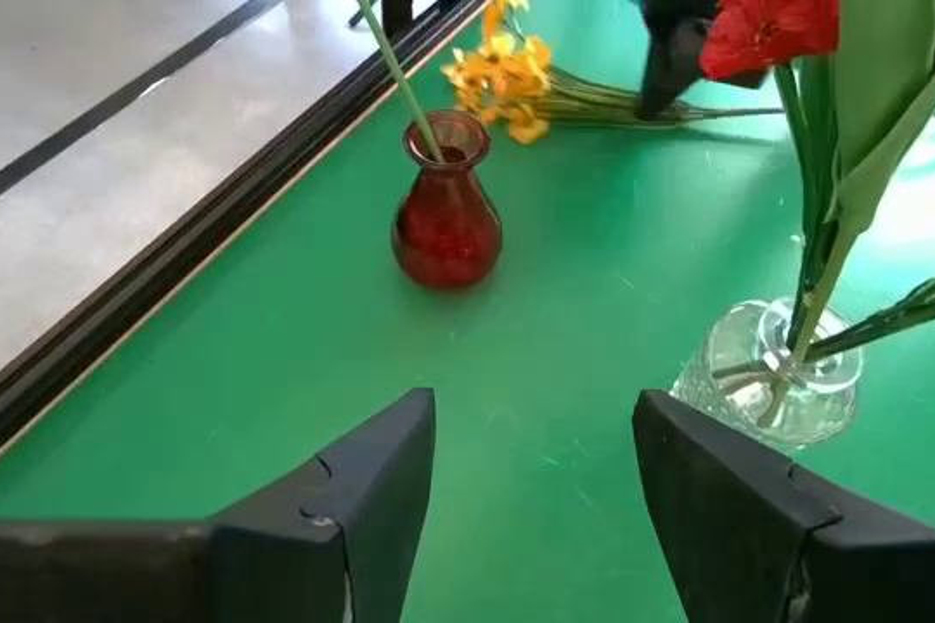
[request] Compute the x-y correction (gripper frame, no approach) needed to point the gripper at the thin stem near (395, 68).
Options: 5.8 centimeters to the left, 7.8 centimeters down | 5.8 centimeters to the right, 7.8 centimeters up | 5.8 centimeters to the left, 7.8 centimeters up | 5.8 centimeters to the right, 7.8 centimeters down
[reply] 5.8 centimeters to the left, 7.8 centimeters up
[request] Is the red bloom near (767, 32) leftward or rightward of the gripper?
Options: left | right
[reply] right
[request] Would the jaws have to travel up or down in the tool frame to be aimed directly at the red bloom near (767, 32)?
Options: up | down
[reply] up
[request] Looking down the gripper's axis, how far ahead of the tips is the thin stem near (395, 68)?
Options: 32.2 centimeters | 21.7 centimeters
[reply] 21.7 centimeters
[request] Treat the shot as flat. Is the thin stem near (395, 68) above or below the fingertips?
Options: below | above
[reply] above
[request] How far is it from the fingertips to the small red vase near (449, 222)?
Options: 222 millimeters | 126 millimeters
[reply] 222 millimeters
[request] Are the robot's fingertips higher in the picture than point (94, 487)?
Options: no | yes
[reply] yes
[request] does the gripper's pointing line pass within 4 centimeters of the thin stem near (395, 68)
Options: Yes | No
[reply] No
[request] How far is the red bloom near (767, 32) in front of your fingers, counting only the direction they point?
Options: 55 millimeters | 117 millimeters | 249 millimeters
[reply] 55 millimeters
